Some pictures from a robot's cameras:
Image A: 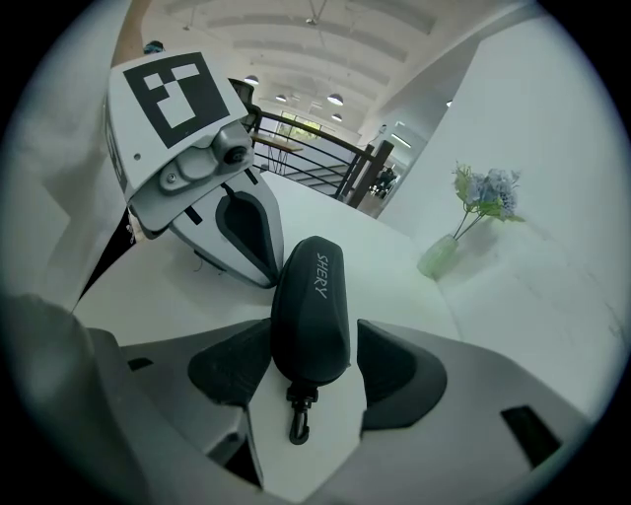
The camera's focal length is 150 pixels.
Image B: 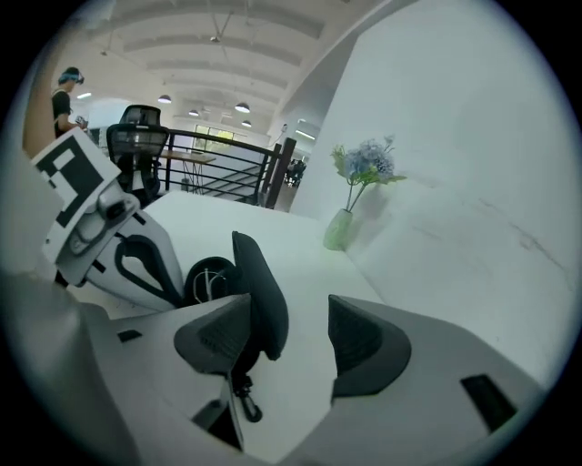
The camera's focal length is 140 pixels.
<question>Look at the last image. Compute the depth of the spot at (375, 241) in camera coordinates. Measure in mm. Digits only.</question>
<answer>333</answer>
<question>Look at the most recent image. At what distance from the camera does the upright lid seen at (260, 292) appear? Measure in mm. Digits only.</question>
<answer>101</answer>
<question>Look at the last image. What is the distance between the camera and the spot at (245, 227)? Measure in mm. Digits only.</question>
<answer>365</answer>
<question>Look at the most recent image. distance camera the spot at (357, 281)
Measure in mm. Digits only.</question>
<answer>313</answer>
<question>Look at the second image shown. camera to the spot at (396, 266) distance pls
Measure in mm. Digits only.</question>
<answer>262</answer>
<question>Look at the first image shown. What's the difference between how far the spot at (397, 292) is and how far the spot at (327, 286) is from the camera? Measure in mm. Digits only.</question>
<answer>147</answer>
